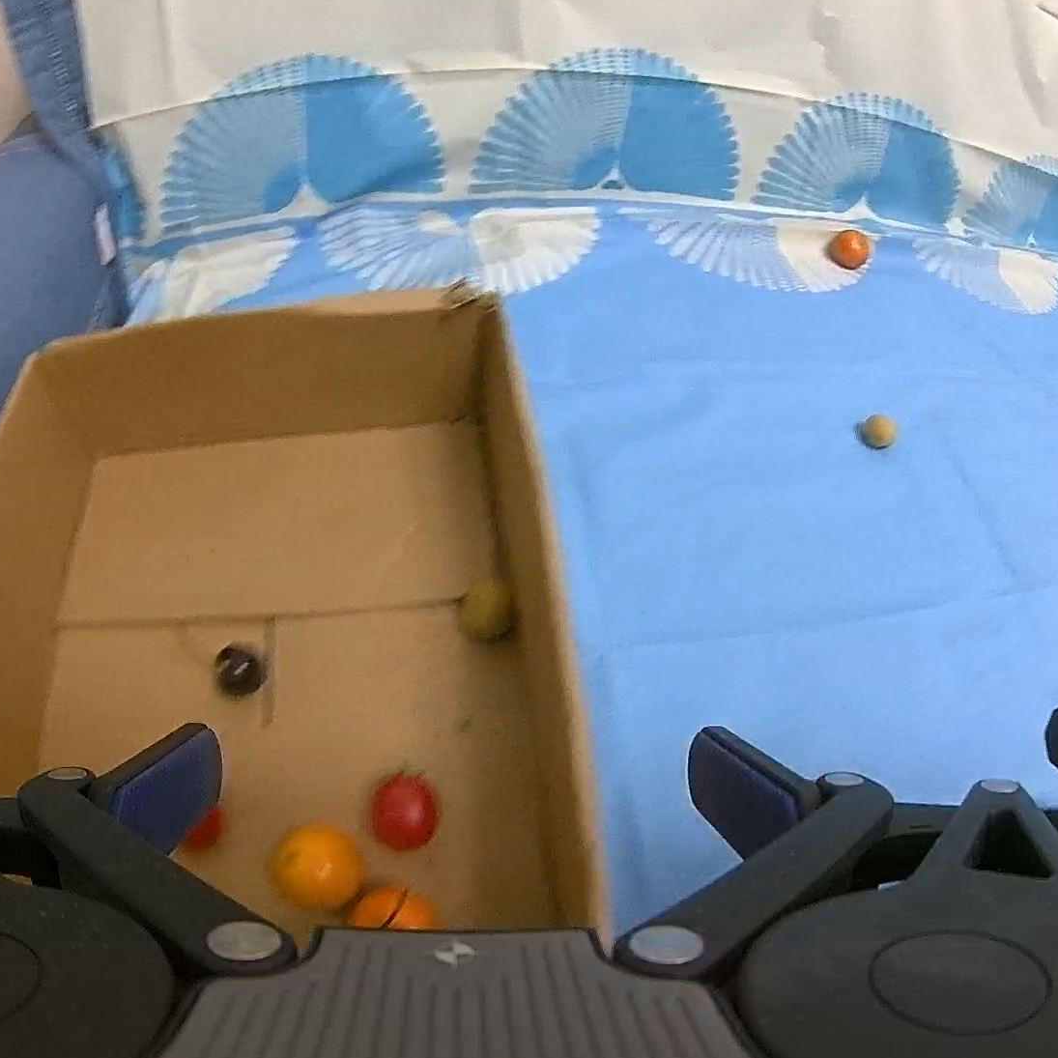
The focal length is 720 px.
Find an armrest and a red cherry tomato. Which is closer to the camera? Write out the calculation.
Armrest: pixel (4, 272), depth ≈ 42.6 cm
Red cherry tomato: pixel (407, 809), depth ≈ 29.7 cm
Compare the depths: 29.7 < 42.6
Closer: red cherry tomato
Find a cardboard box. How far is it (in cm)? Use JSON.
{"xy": [299, 482], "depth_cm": 43.2}
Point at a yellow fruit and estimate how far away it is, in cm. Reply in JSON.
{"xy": [315, 866], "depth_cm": 27.6}
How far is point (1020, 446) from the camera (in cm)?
46.4
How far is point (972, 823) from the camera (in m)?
0.071
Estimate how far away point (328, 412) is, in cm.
43.7
